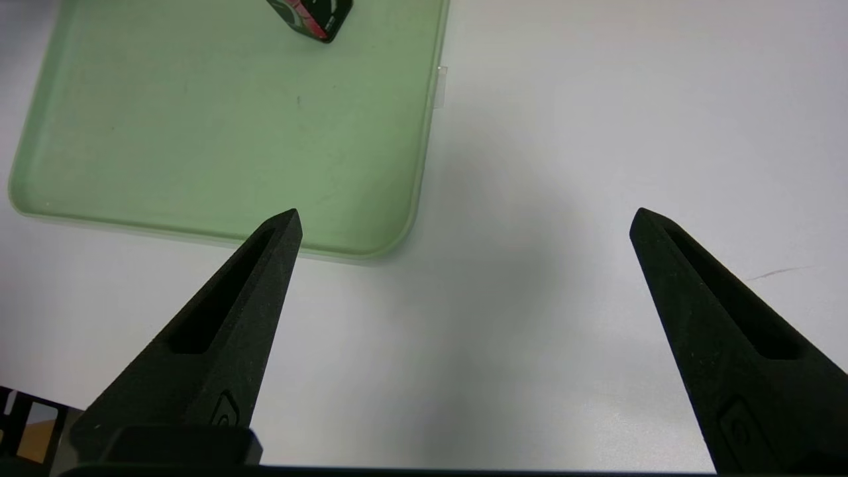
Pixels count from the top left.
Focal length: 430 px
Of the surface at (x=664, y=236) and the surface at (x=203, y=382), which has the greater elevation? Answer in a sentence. Of the surface at (x=664, y=236) and the surface at (x=203, y=382), the surface at (x=203, y=382) is higher.
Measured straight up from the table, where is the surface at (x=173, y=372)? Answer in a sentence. Measured up from the table, the surface at (x=173, y=372) is at 205 mm.
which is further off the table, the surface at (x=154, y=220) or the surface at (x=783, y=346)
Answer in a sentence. Of the surface at (x=154, y=220) and the surface at (x=783, y=346), the surface at (x=783, y=346) is higher.
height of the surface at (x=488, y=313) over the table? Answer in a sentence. The surface at (x=488, y=313) is 0 mm above the table.
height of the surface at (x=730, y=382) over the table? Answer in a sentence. Relative to the table, the height of the surface at (x=730, y=382) is 177 mm.
